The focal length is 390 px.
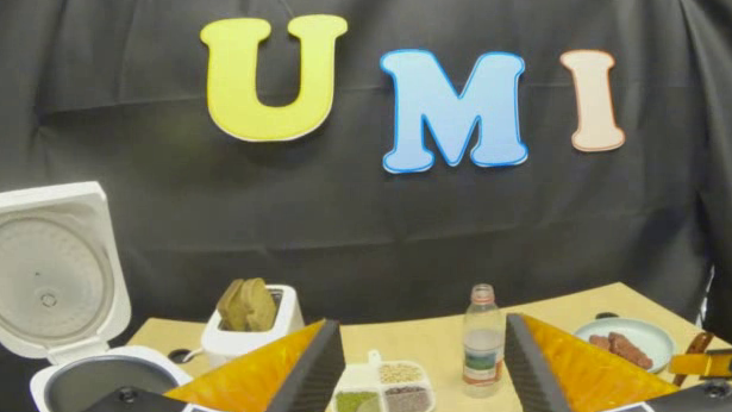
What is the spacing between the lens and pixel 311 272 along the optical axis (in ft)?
3.022

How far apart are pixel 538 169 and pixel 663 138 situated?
441 millimetres

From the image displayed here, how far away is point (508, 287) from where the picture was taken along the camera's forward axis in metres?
0.940

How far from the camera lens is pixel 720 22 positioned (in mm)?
582

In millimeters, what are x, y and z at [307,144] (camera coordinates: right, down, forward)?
(-137, -158, 861)

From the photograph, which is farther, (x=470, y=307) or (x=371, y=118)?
(x=371, y=118)

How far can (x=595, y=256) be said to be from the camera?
912mm

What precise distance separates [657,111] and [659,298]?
682 millimetres

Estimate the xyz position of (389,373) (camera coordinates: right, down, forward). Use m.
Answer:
(0.033, 0.358, 0.651)

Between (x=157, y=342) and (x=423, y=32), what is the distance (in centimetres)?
107.6

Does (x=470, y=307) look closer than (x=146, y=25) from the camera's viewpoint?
Yes

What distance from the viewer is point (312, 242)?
0.905 metres

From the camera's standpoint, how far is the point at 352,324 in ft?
3.150

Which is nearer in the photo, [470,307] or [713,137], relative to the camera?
[470,307]

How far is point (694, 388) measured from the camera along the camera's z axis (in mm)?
60

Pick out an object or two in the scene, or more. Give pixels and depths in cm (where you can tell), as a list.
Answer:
- plastic bottle (480, 341): 51.7 cm
- white rice cooker (104, 384)
- white holder (248, 326): 57.8 cm

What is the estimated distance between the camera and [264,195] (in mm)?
876

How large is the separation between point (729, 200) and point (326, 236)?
3.464 feet
